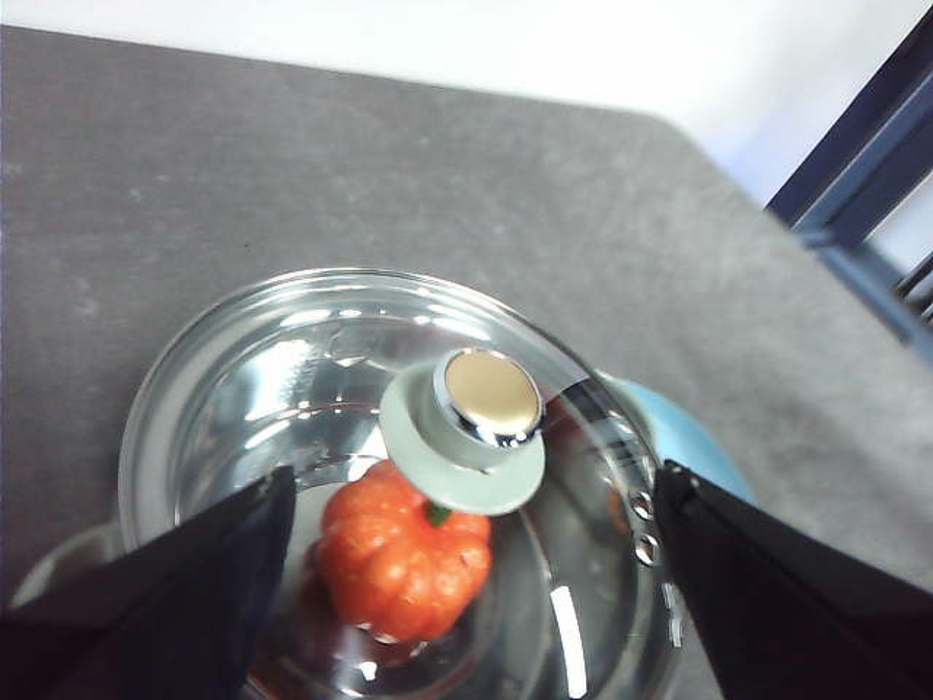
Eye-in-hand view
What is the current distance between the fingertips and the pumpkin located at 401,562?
16.8 cm.
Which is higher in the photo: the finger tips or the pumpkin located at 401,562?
The finger tips.
